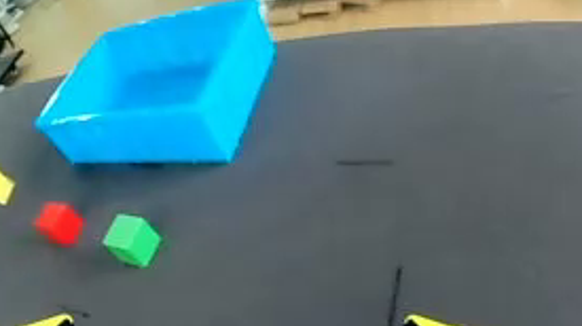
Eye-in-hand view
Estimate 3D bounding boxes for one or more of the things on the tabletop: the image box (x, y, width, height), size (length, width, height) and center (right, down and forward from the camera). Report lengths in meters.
- green cube: [104, 214, 57, 55], [0.036, 0.035, 0.028], [-0.129, 0.067, 0.351] m

